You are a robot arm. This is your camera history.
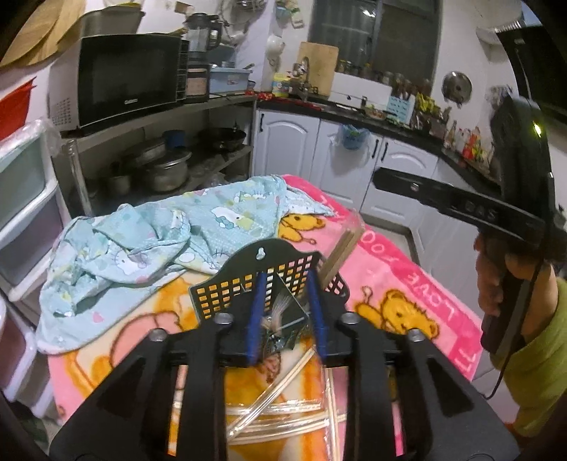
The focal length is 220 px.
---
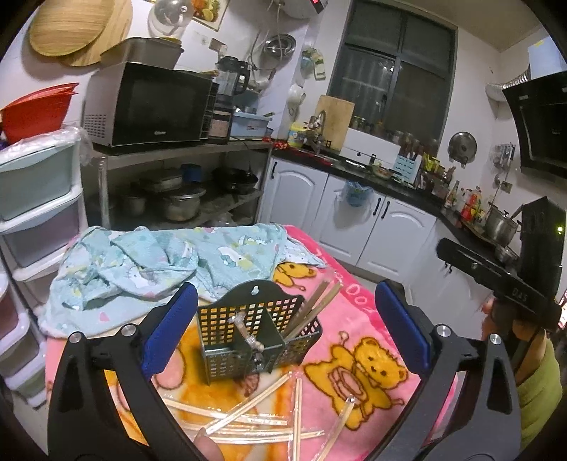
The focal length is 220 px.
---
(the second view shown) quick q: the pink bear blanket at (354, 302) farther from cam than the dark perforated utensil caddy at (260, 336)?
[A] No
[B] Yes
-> B
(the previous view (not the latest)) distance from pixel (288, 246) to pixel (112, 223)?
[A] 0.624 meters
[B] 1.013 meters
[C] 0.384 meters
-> C
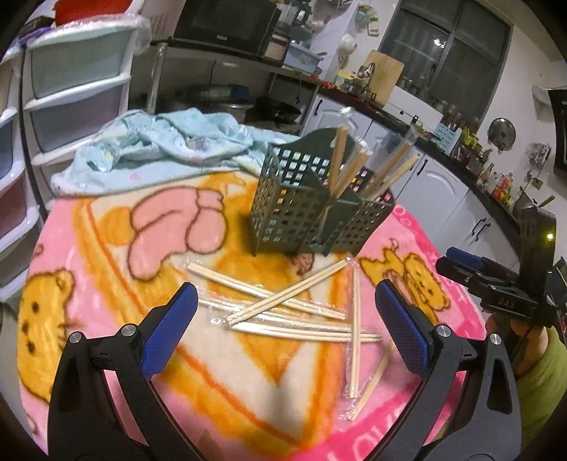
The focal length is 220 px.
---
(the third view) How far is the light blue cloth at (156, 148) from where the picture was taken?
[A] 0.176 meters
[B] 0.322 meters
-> B
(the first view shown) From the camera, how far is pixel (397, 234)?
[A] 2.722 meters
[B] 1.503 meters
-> B
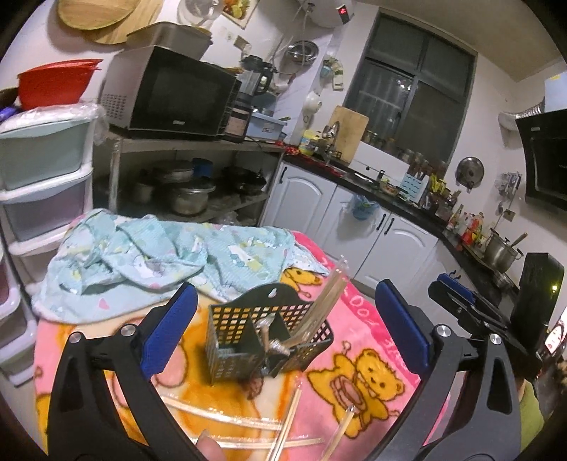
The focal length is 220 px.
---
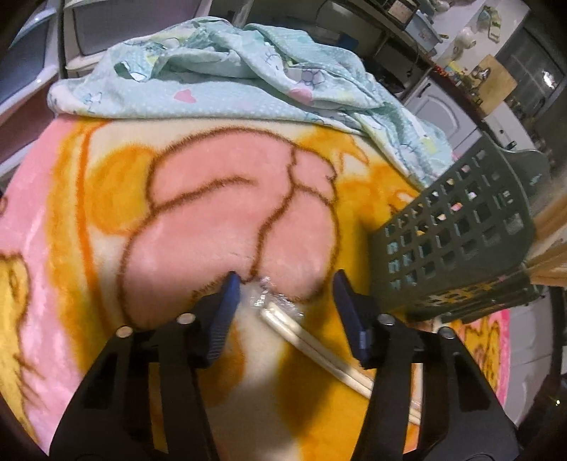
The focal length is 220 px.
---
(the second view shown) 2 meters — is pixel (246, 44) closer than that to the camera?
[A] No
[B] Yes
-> B
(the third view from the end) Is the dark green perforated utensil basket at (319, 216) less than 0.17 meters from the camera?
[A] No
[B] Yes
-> A
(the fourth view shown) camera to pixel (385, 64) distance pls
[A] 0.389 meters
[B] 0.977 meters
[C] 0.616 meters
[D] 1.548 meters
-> D
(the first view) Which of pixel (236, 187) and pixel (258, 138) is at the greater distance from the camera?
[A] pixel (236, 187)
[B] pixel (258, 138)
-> B
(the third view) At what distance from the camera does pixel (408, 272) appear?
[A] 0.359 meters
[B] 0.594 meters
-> A
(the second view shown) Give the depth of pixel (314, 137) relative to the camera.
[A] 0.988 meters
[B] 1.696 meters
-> B
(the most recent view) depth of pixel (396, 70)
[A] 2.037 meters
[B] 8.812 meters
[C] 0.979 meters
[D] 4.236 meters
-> C
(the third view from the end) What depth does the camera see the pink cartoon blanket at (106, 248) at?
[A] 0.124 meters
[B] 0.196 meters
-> B
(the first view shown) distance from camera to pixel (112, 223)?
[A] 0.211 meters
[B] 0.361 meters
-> B
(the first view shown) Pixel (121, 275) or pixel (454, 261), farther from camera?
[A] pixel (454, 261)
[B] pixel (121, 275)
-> A
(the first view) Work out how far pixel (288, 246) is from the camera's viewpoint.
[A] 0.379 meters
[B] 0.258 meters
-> B
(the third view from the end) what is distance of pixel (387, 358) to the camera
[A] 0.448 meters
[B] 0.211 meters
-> B
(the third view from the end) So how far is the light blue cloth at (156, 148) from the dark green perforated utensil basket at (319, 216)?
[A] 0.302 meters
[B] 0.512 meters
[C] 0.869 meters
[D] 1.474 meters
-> A
